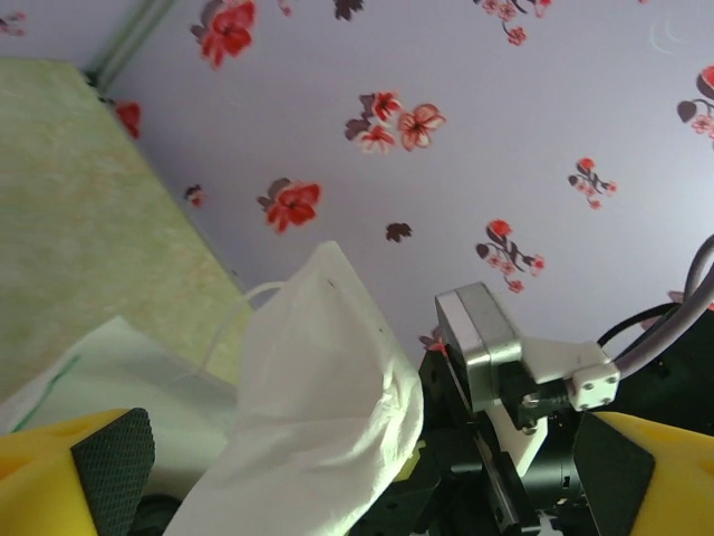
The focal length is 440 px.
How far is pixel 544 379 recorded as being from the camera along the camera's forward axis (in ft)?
0.532

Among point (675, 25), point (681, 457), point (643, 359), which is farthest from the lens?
point (675, 25)

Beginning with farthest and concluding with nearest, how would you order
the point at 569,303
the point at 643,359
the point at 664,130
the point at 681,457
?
the point at 569,303
the point at 664,130
the point at 643,359
the point at 681,457

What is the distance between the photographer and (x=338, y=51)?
2.035ft

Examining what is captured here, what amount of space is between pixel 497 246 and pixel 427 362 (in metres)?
0.454

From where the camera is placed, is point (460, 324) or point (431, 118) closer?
point (460, 324)

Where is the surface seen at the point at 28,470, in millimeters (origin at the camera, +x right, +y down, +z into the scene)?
(-50, 31, 66)

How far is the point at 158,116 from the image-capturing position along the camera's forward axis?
743mm

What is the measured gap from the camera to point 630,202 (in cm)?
57.9

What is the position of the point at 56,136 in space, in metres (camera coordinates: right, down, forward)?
(-0.409, -0.178, 0.591)

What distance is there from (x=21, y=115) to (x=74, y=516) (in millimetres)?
671

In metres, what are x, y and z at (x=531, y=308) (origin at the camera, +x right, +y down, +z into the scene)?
(0.268, 0.063, 0.672)

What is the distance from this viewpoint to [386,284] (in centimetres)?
72.7

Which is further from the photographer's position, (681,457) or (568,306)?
(568,306)

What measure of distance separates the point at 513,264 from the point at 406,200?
18.7cm

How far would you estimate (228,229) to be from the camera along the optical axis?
30.81 inches

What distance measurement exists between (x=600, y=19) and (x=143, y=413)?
63.4 centimetres

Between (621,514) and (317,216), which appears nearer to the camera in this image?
(621,514)

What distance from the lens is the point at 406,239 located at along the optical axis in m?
0.690

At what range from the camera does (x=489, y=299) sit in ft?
0.602

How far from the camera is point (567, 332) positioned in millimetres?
669

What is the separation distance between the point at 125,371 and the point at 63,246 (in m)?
0.340

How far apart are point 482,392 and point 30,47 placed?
75.0cm
